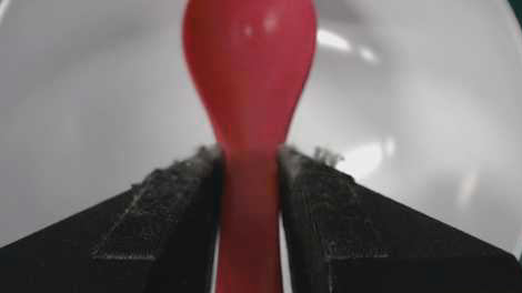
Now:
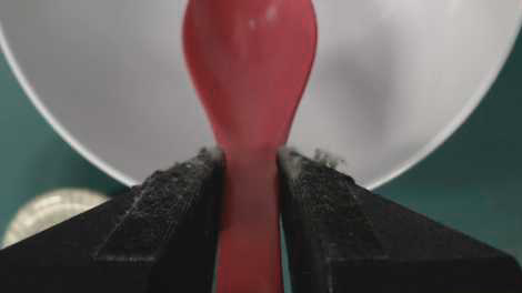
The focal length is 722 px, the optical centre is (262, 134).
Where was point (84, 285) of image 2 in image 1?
on the gripper
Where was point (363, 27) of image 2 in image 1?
hidden
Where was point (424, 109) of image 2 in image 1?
out of view
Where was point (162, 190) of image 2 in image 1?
on the gripper
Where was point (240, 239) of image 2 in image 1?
moved
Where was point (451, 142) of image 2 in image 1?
out of view
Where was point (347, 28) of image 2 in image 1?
hidden
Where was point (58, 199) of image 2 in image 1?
out of view
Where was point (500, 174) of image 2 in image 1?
out of view
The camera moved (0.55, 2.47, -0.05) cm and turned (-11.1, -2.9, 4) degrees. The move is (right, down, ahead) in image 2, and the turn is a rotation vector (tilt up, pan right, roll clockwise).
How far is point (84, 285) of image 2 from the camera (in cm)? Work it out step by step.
Same point in image 1: it moves with the camera, so can't triangulate
Depth by eye ~ 7.9 cm
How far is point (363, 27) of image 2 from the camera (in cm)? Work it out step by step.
Same point in image 1: hidden, so can't triangulate
Depth by eye ~ 23.0 cm
